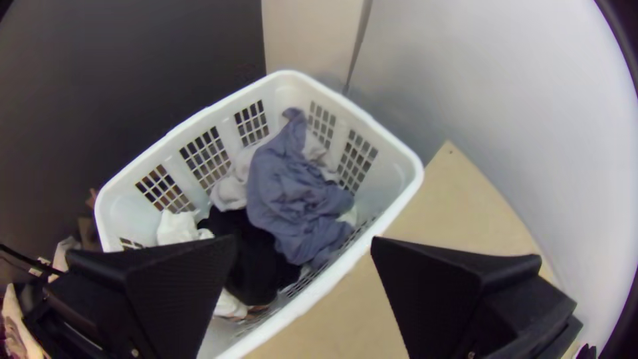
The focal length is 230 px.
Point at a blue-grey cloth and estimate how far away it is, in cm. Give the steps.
Location: (298, 203)
Edge pixels: (249, 219), (322, 176)
Size in pixels = sqrt((322 - 249)^2 + (219 - 176)^2) = 85 px
Physical size: about 18.9 cm
Distance = focal length * physical size / size in pixels = 230 * 18.9 / 85 = 51.1 cm
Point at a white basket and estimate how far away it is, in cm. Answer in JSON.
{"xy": [167, 179], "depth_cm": 45.6}
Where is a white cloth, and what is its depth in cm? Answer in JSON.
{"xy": [229, 189], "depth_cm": 52.6}
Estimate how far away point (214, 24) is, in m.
0.74
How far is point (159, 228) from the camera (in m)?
0.45
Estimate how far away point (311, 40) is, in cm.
74.5
